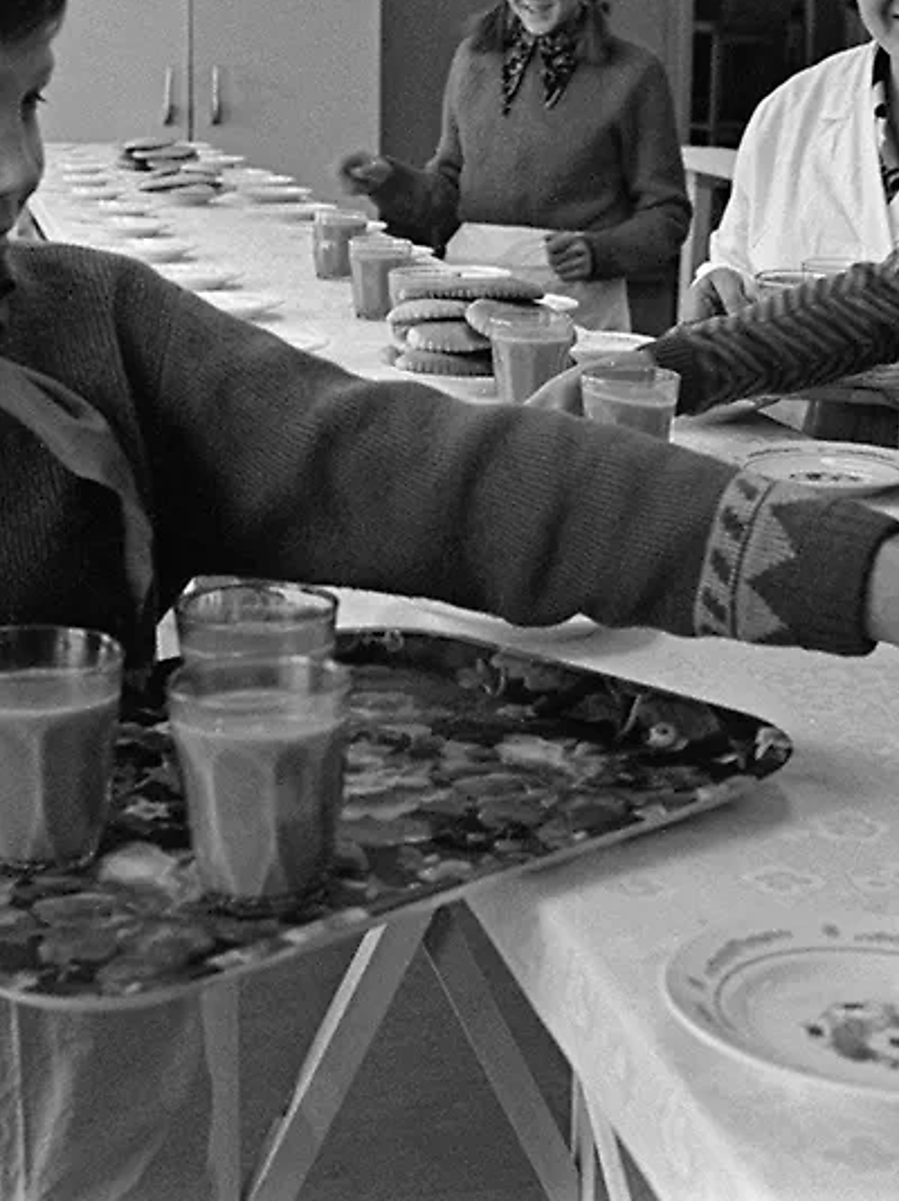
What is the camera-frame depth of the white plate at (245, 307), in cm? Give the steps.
Edge pixels: (201, 295), (280, 307)
True span parallel to the image plane ≈ 11.7 cm
Span in the image = sqrt((280 - 201)^2 + (307 - 295)^2) = 80 px
Focal length ≈ 2190 px
Distance from the camera = focal length * true span / span in the image = 2190 * 11.7 / 80 = 320.3 cm
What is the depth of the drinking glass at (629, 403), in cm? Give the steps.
Edge pixels: (580, 397), (678, 397)
True span parallel to the image plane ≈ 9.0 cm
Span in the image = 678 - 580 = 98 px
Distance from the camera = focal length * true span / span in the image = 2190 * 9.0 / 98 = 201.1 cm
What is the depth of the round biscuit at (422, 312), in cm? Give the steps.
Edge pixels: (386, 319), (467, 304)
True span parallel to the image plane ≈ 10.5 cm
Span in the image = sqrt((467 - 386)^2 + (319 - 304)^2) = 82 px
Distance from the camera = focal length * true span / span in the image = 2190 * 10.5 / 82 = 280.4 cm
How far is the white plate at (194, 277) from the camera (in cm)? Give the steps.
Edge pixels: (164, 277), (235, 273)
True span parallel to the image plane ≈ 11.3 cm
Span in the image = sqrt((235 - 164)^2 + (277 - 273)^2) = 71 px
Distance from the camera = focal length * true span / span in the image = 2190 * 11.3 / 71 = 348.5 cm
